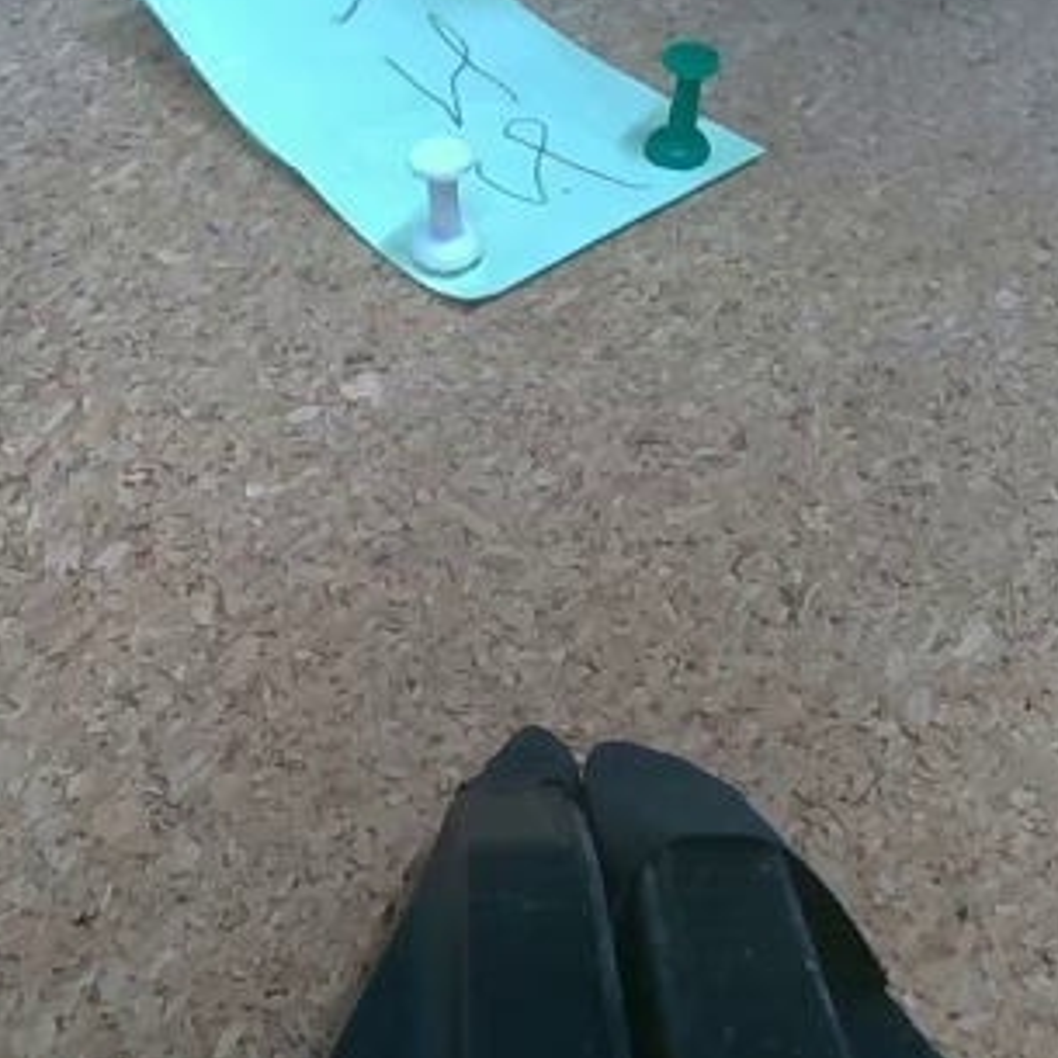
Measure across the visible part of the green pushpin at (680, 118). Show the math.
True span ~ 1.4 cm
Opposite edges: (675, 169), (689, 41)
Span in the image = sqrt((689 - 675)**2 + (169 - 41)**2) = 129 px
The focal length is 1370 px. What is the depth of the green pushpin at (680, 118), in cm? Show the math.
Depth = focal length * true span / span in the image = 1370 * 1.4 / 129 = 14.9 cm
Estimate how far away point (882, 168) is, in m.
0.165
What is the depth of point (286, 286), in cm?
14.0
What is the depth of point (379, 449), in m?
0.127
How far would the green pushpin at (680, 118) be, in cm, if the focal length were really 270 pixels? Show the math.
Depth = focal length * true span / span in the image = 270 * 1.4 / 129 = 2.9 cm
